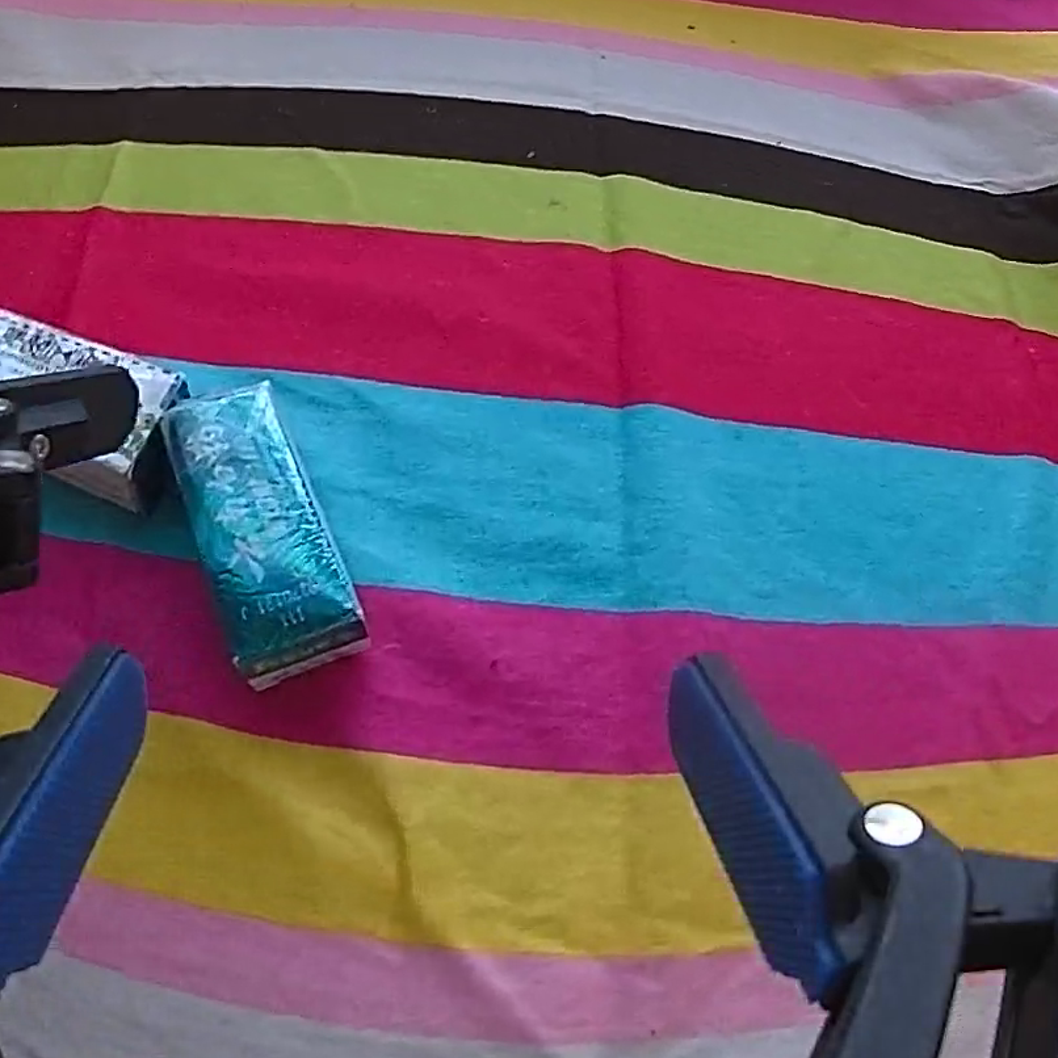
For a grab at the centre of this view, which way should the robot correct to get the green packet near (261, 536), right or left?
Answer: left
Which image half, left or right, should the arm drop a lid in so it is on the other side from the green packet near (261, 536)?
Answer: right
